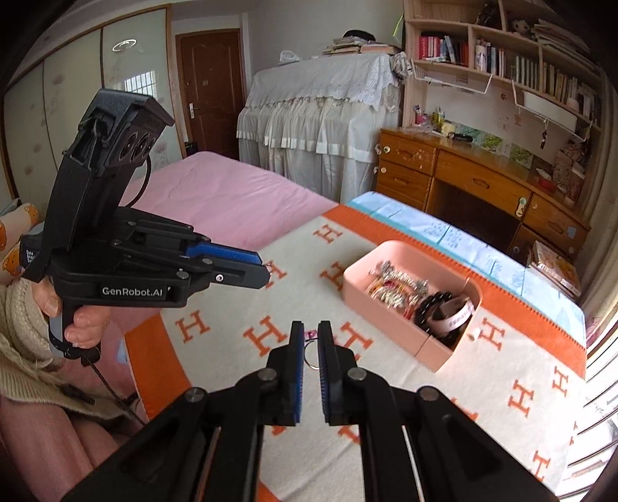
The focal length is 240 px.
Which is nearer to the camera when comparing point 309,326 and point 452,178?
point 309,326

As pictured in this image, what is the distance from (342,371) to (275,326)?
23.9cm

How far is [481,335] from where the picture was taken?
26.8cm

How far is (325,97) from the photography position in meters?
1.226

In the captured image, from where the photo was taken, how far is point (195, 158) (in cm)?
151.5

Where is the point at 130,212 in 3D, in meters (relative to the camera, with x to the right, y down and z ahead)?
(-0.144, -0.043, 0.146)

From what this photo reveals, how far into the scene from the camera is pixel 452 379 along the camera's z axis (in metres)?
0.229

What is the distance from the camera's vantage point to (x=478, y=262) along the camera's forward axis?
386 mm

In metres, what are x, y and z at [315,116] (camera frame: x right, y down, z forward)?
(0.038, -0.943, 1.276)

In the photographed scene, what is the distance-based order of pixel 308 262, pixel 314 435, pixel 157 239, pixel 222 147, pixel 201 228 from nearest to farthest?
pixel 157 239, pixel 314 435, pixel 308 262, pixel 201 228, pixel 222 147

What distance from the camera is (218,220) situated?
781 mm

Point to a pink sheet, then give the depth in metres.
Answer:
(216, 201), 0.897 metres

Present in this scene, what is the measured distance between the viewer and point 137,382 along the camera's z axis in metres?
0.233

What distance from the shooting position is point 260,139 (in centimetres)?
177.7

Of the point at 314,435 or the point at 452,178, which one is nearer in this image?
the point at 314,435

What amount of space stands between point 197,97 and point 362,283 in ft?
10.817

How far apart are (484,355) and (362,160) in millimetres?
1276
